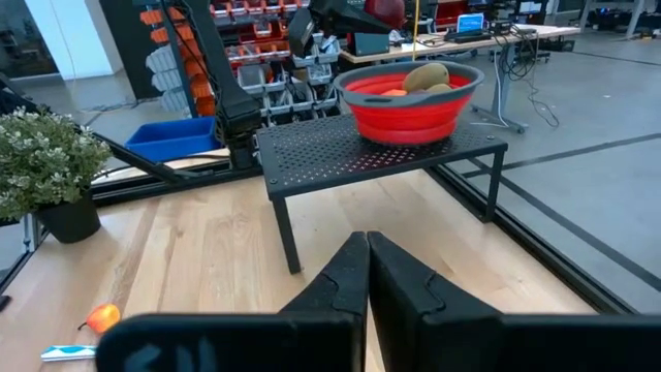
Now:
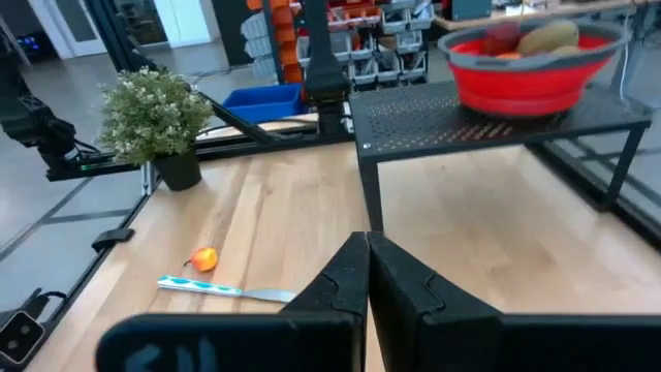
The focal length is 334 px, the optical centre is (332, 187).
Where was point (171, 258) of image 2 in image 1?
[62, 324]
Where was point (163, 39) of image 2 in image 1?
[53, 71]
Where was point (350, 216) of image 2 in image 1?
[267, 250]
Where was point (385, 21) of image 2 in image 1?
[295, 55]
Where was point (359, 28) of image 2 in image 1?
[271, 61]
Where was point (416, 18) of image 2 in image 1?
[324, 52]
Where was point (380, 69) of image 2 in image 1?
[294, 100]
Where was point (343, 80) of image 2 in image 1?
[253, 113]
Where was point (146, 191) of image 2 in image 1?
[27, 248]
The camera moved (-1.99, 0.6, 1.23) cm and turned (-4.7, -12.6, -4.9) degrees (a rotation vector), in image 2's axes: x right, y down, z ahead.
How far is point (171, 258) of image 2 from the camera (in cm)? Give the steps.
Match in image 1: (62, 324)
Lens distortion: small
With the camera's turn undone = (62, 324) rotated by (4.7, 12.6, 4.9) degrees = (164, 260)
Parallax in x = 164 - 171 = -7 px, too small to triangulate
Depth by eye: about 47.8 cm
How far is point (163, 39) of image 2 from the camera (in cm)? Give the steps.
Match in image 1: (53, 71)
Lens distortion: small
With the camera's turn undone = (53, 71) rotated by (4.7, 12.6, 4.9) degrees = (164, 39)
Parallax in x = 164 - 163 = 1 px, too small to triangulate
Depth by eye: about 525.1 cm
